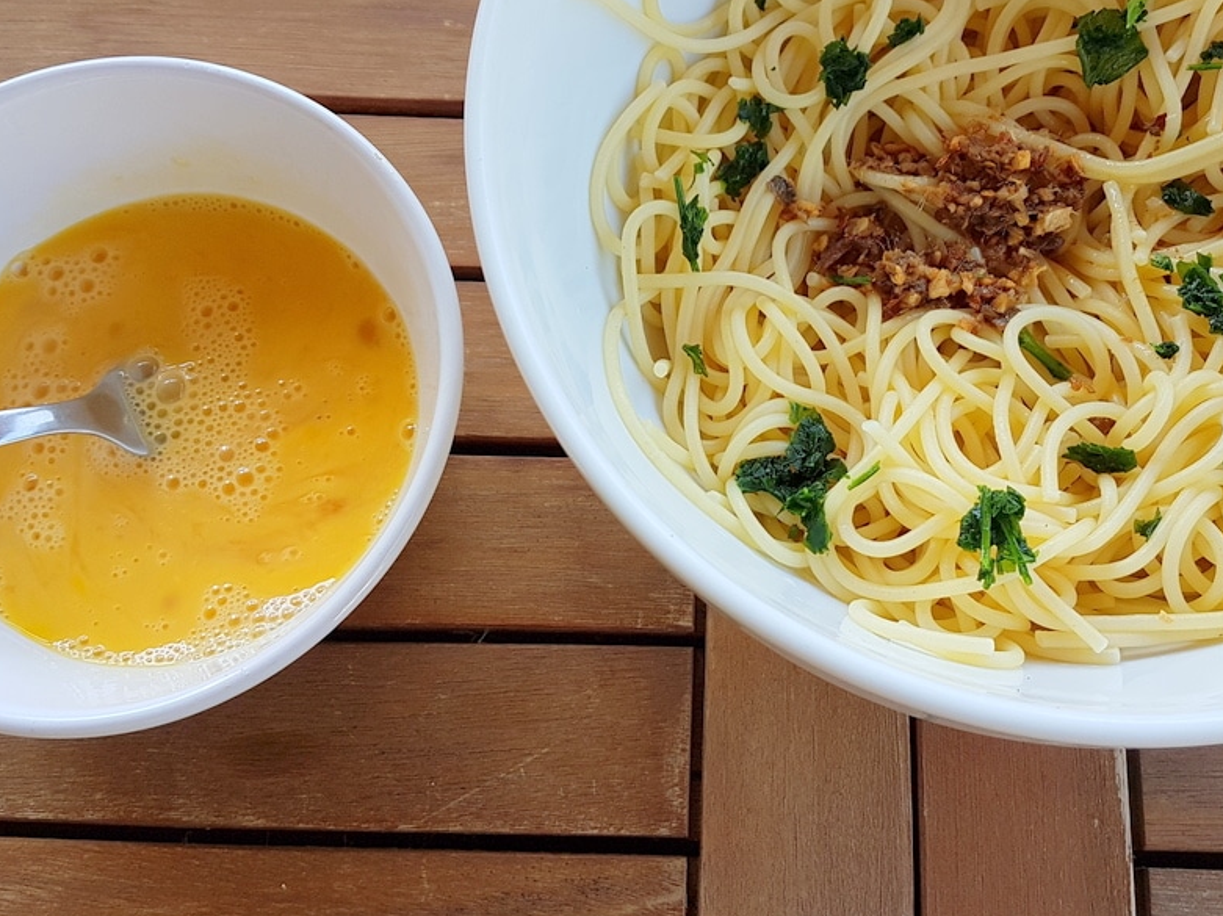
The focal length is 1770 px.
The picture puts the spot at pixel column 357, row 11 at a depth of 47 centimetres.
The camera sees the beaten egg at a depth of 38 centimetres.
Relative to the camera, the chopped parsley located at column 799, row 475 sits at a depth of 38 centimetres.
The distance from the camera to the spot at pixel column 1161, row 277 is 41 centimetres.
